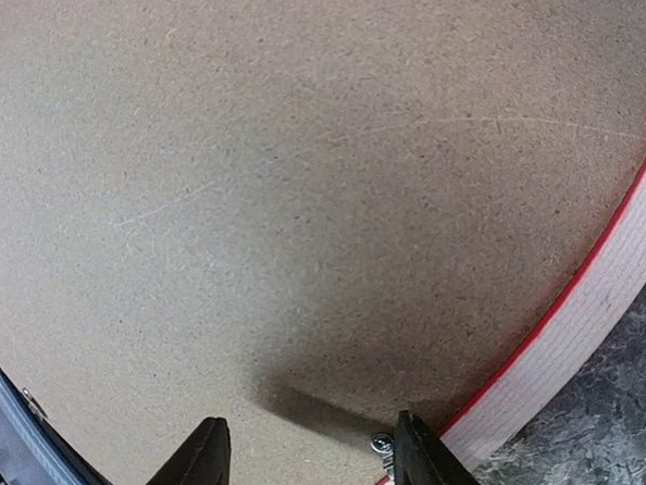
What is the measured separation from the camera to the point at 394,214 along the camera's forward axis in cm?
9.6

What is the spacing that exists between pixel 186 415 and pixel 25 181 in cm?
15.2

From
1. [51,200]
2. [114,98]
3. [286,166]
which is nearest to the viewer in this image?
[286,166]

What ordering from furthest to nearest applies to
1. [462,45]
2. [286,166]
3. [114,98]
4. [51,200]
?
[51,200] > [114,98] > [286,166] > [462,45]

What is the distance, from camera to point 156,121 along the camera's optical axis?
0.12 metres

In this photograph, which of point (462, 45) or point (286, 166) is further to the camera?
point (286, 166)

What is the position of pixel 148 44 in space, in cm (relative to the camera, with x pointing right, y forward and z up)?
(-6.5, 11.6, 7.5)

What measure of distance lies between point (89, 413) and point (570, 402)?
22.0 cm

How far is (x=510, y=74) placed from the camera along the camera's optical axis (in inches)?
3.20

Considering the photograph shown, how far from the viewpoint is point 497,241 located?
0.09 m

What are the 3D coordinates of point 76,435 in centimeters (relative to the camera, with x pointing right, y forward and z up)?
(-15.1, 17.3, -11.9)

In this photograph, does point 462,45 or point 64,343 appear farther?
point 64,343

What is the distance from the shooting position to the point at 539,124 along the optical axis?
0.265ft

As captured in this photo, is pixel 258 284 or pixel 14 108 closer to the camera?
pixel 258 284

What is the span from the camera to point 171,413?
0.14m

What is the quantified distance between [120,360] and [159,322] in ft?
0.12

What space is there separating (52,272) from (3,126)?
0.354 feet

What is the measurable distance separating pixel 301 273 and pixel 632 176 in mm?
97

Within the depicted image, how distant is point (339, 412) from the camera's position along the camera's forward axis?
109 millimetres

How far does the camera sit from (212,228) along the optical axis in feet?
0.38

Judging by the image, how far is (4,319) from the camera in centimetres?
18.7

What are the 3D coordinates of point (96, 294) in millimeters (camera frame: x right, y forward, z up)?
(-99, 141, -22)

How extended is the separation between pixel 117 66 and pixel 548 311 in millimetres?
172
